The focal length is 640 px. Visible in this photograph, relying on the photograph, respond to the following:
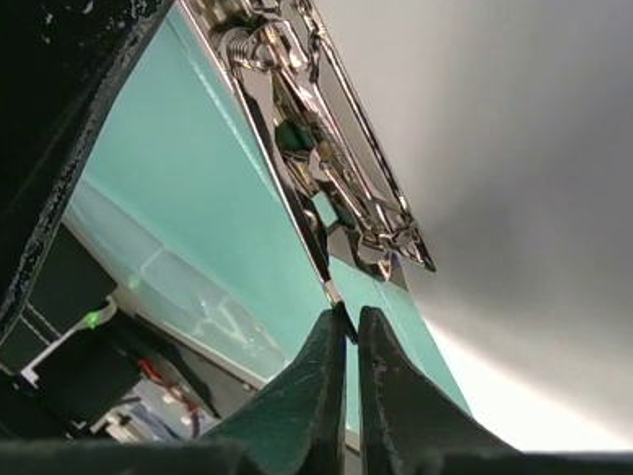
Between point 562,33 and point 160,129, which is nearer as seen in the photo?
point 562,33

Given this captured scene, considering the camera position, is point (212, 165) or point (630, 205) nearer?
point (630, 205)

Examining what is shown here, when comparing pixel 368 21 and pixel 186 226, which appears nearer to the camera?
pixel 368 21

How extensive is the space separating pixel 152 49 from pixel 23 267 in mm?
68

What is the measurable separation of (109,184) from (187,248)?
4.5cm

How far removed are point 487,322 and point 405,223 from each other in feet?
0.097

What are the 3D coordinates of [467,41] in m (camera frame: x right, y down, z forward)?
(0.021, -0.028, 0.088)

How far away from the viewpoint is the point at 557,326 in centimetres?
12.2

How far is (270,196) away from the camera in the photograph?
0.168 meters

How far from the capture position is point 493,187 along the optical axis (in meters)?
0.107

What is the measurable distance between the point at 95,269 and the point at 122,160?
0.193 meters

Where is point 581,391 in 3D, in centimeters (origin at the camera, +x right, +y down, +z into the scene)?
(5.7, 3.3, 13.2)

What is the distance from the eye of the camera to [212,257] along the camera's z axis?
24.3cm

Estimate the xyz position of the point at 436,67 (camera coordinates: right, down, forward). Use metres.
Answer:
(0.018, -0.026, 0.095)

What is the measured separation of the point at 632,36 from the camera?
7.2cm

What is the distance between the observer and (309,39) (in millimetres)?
112

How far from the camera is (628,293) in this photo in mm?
102

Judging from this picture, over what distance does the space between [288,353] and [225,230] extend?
2.90 inches

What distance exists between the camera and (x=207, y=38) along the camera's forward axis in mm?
123

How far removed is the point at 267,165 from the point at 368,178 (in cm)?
2.3

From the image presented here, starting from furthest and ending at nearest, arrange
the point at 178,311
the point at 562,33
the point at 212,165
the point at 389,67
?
1. the point at 178,311
2. the point at 212,165
3. the point at 389,67
4. the point at 562,33

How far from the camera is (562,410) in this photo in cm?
14.2

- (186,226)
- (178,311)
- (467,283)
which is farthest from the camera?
(178,311)
